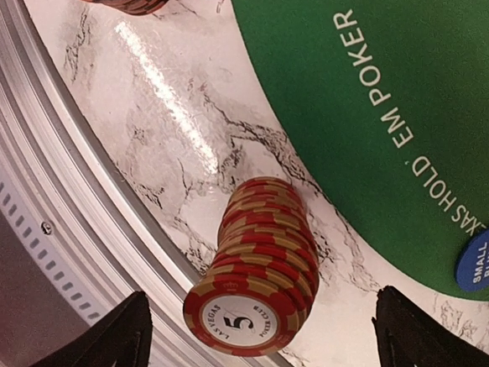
(1) What's the spacing between the jaw tips and the blue disc located at (x=485, y=258)? Roughly is fine.
Solution: Around 15 centimetres
(2) The metal edge rail located at (x=109, y=240) - right of the hand or not? (Y/N)
Solution: N
